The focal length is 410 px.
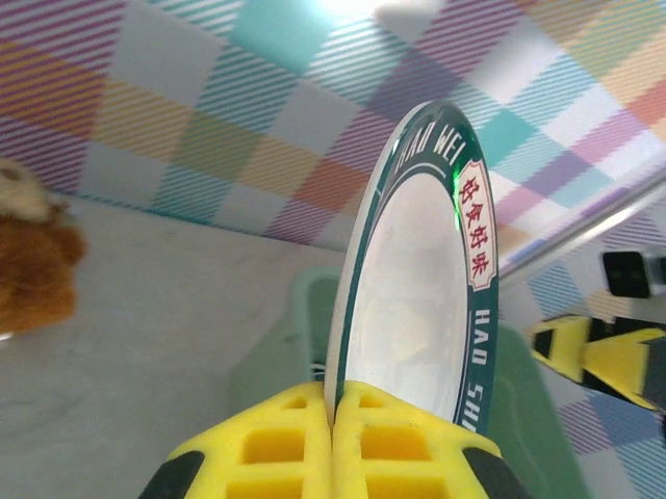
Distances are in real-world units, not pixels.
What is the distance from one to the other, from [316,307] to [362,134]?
0.242 m

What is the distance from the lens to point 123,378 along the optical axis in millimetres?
410

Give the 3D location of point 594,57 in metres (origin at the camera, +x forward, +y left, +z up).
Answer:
(0.496, -0.328, 0.237)

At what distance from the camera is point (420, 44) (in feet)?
1.435

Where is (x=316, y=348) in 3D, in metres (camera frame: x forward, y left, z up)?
(0.489, 0.012, -0.117)

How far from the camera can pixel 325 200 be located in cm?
61.8

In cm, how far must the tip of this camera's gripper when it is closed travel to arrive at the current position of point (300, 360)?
23.0

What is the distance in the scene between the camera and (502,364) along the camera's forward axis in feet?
1.754

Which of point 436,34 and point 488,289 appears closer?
point 488,289

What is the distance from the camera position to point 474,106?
52.4 centimetres

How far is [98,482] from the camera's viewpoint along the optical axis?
353 millimetres

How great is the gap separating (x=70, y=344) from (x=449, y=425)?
0.435m

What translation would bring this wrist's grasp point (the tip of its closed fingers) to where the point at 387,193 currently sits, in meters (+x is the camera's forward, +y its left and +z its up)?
(0.033, -0.018, 0.053)

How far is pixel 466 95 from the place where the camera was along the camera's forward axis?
0.506 metres

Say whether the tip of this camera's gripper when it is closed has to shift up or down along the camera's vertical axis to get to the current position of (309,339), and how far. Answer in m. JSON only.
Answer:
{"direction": "down", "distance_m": 0.036}

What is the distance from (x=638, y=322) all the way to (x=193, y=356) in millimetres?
435

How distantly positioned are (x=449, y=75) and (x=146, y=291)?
43.7 centimetres

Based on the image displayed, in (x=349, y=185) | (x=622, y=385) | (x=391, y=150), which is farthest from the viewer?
(x=349, y=185)

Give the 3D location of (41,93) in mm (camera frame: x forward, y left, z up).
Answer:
(399, 282, 156)

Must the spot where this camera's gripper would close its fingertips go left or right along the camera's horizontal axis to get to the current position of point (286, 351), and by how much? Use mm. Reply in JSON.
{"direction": "left", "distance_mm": 35}

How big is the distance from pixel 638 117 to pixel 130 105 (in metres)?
0.695

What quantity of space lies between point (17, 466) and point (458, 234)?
1.278ft

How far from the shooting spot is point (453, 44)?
1.459 ft

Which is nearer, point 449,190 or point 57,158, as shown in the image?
point 449,190

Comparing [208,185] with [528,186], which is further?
[528,186]

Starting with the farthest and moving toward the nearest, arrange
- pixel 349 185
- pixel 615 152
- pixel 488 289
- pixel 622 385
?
pixel 615 152 → pixel 349 185 → pixel 622 385 → pixel 488 289

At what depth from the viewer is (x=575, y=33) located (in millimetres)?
463
